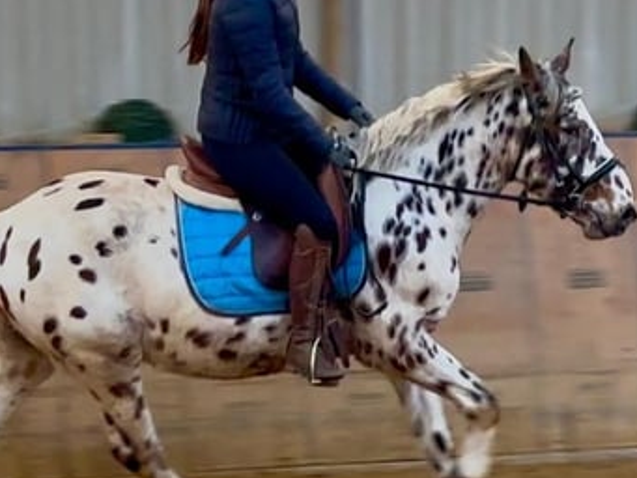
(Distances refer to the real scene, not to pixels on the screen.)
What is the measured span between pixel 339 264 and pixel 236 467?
3.11 metres

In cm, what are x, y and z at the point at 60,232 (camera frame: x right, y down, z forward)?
(-88, -2, 1039)

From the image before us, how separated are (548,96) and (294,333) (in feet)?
4.00

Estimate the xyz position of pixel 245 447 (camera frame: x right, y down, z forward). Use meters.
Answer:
(-0.32, 0.91, 13.32)

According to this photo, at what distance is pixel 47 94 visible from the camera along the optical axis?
1444 centimetres

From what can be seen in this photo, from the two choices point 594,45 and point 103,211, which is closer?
point 103,211

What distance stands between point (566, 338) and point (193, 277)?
3.67 m

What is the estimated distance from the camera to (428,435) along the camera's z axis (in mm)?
10976

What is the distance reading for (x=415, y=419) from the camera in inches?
436

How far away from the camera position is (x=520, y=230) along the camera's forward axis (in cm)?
1371

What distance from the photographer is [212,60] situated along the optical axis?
33.4 ft

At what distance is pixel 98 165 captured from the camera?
13432 mm

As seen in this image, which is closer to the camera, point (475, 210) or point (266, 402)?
point (475, 210)

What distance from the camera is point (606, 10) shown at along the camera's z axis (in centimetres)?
1463

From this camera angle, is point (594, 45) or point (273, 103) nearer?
point (273, 103)

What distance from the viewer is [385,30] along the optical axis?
585 inches

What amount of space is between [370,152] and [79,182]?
3.40ft

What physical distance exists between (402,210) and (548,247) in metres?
3.23

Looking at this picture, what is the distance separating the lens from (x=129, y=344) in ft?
34.2

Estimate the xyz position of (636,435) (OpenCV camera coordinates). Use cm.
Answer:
(142, 88, 1358)

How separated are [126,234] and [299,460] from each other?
319cm
